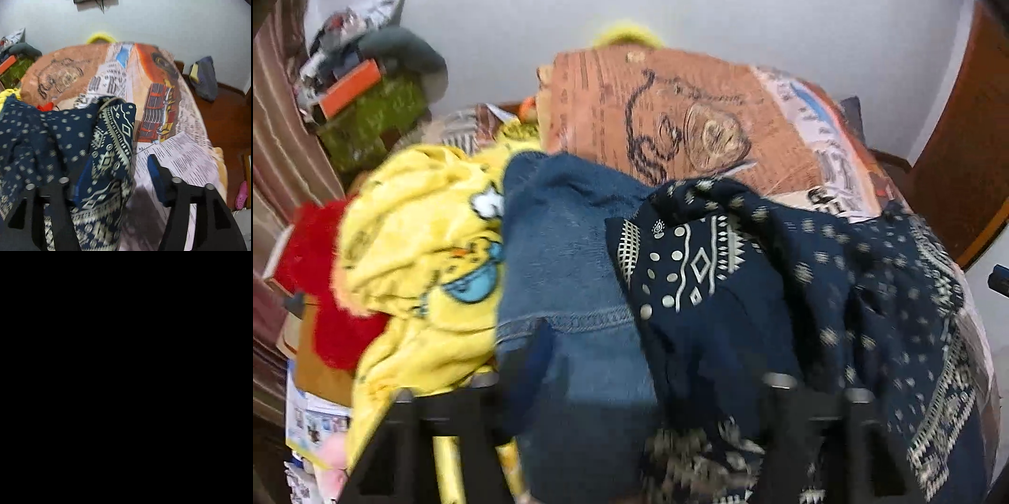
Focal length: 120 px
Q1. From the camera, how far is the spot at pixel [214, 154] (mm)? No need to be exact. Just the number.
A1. 222

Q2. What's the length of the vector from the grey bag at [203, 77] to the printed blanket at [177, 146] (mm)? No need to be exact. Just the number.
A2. 1128

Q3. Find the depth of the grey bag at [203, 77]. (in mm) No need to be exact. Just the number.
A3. 950

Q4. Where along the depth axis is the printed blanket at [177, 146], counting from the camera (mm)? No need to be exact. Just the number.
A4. 239

